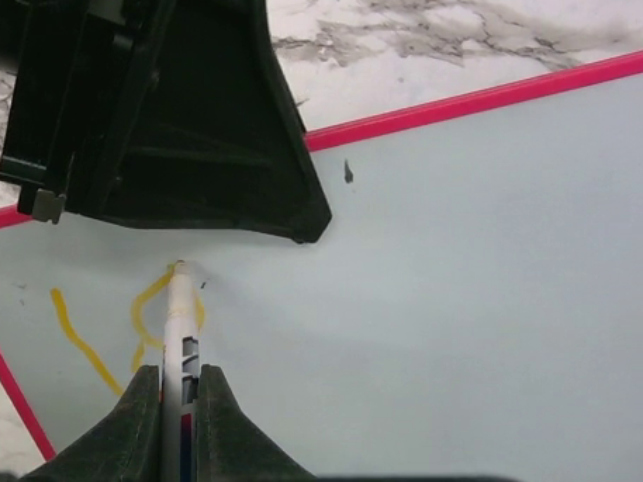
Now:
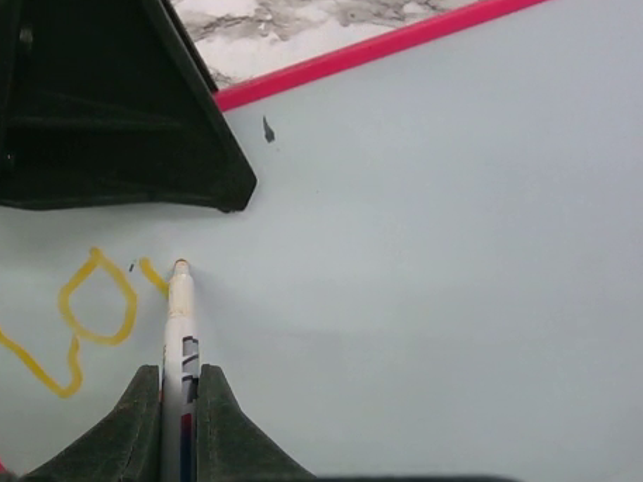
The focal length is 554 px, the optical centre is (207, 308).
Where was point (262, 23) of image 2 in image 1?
[322, 47]
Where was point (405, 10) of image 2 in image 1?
[464, 47]
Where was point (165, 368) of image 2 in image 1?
on the gripper
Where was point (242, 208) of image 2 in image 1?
[315, 240]
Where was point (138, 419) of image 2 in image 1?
on the gripper
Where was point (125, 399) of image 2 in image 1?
on the gripper
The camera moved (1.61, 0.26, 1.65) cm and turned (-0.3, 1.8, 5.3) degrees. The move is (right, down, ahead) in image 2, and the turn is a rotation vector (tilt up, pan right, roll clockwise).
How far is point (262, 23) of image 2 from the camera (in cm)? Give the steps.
Match in image 1: (322, 47)
Lens distortion: small
Without the rotation = (322, 47) rotated by (0.3, -1.8, -5.3) degrees = (280, 36)
Parallax in x = 280 - 262 = 18 px
Pixels from centre = 280 - 207 = 73 px
Depth = (focal length * move right - pixels from centre * move ahead) / parallax = (554 * 1.61 - 73 * 1.65) / 18 = (891.94 - 120.45) / 18 = 771.49 / 18 = 42.9 cm
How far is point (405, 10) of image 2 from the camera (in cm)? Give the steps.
Match in image 1: (464, 47)
Lens distortion: small
Without the rotation = (464, 47) rotated by (0.3, -1.8, -5.3) degrees = (419, 25)
Parallax in y = 25 - 10 = 15 px
Pixels from centre = 25 - 308 = -283 px
Depth = (focal length * move down - pixels from centre * move ahead) / parallax = (554 * 0.26 - (-283) * 1.65) / 15 = (144.04 - (-466.95)) / 15 = 610.99 / 15 = 40.7 cm
